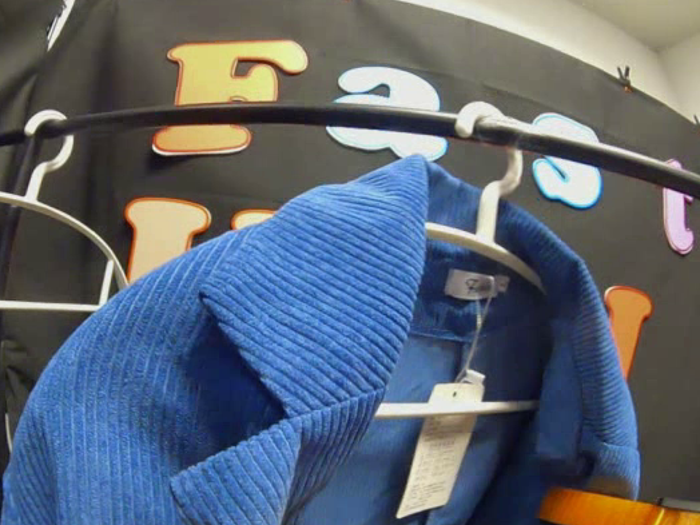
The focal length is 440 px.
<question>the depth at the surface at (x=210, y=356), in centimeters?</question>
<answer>12 centimeters</answer>
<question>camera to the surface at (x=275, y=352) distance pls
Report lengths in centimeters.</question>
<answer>11 centimeters</answer>
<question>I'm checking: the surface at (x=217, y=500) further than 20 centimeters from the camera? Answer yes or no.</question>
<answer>no</answer>
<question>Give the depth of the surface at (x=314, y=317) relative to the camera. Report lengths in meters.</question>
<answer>0.12 meters</answer>
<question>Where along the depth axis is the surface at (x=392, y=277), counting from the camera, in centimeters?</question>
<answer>14 centimeters</answer>
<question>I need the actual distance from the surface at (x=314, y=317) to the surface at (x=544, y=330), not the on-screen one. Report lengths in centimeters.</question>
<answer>18 centimeters</answer>
